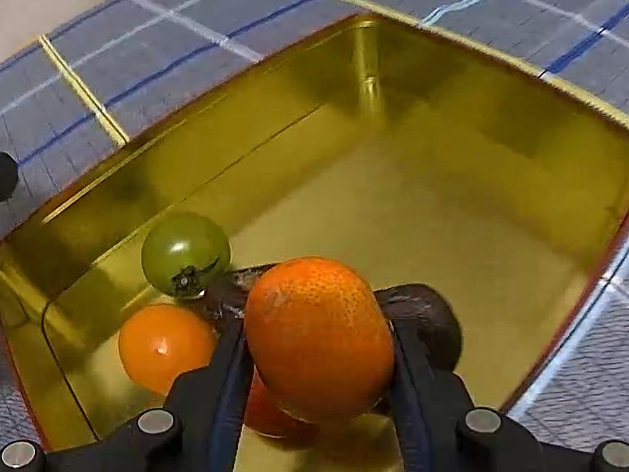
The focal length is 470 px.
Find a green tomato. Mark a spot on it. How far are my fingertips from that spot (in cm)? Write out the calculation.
Where the fingertips would meet: at (319, 341), depth ≈ 12.9 cm
Green tomato: at (187, 251), depth ≈ 17.4 cm
Ahead = object depth − fingertip depth = 17.4 − 12.9 = 4.5 cm
Right of the fingertips ≈ -5.0 cm
Down from the fingertips ≈ -2.2 cm
Total distance = √(ahead² + right² + down²) = √(4.5² + (-5.0)² + (-2.2)²) = 7.1 cm
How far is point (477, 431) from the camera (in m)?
0.071
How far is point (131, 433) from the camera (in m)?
0.071
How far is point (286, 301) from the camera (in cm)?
9.8
